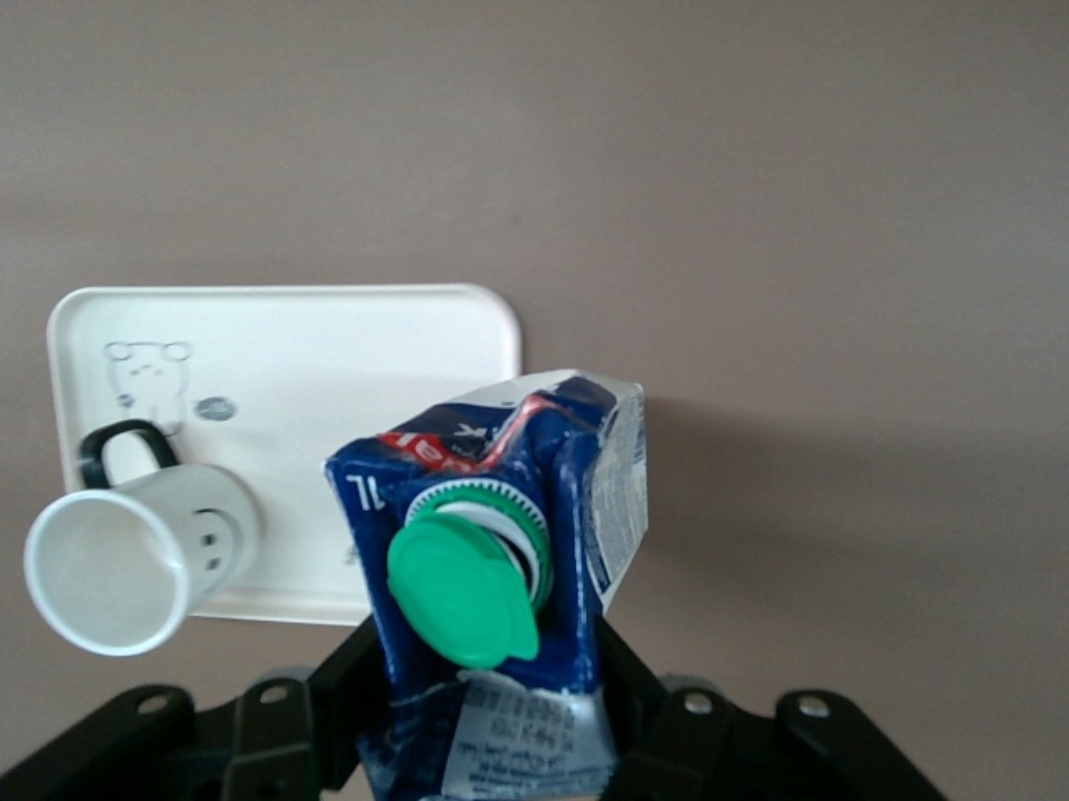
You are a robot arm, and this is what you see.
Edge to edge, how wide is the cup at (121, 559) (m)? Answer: approximately 0.098 metres
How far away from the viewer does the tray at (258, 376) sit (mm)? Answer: approximately 418 millimetres
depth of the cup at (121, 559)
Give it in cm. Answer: approximately 40.8 centimetres
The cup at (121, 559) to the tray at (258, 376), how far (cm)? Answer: approximately 14.5 centimetres
